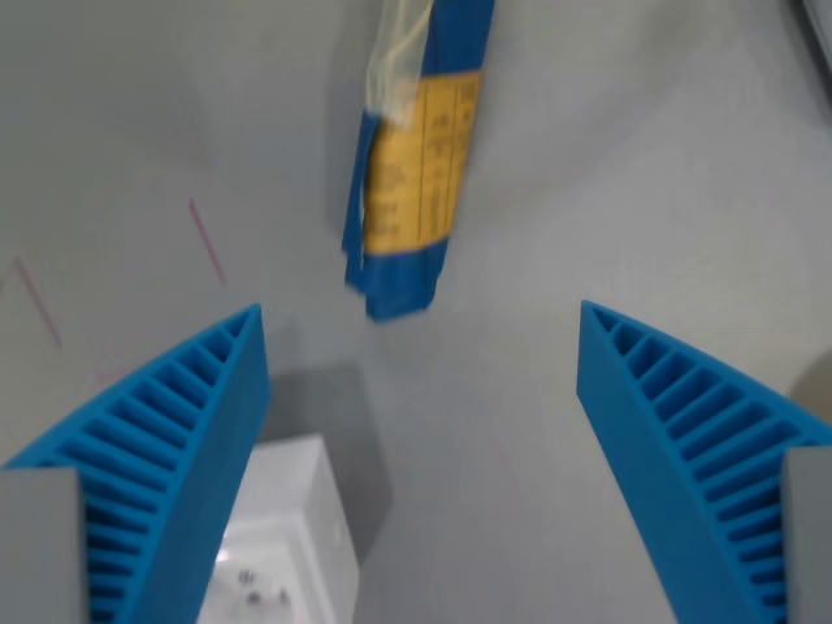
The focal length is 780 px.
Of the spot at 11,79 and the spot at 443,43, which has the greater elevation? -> the spot at 443,43
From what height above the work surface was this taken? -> about 0.263m
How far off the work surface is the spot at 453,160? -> about 0.019m
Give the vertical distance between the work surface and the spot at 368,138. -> about 0.035m
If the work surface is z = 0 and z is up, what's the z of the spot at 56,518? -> about 0.189m
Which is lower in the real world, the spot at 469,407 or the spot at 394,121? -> the spot at 469,407
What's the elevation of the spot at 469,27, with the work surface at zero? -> about 0.019m
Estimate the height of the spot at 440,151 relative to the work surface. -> about 0.025m
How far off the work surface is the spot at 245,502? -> about 0.036m
